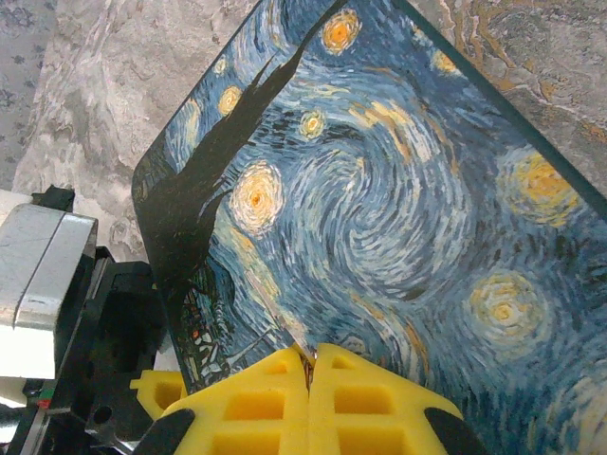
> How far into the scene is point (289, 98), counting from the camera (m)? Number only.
0.114
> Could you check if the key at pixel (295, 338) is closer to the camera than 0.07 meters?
no
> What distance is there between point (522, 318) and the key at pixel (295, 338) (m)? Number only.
0.055
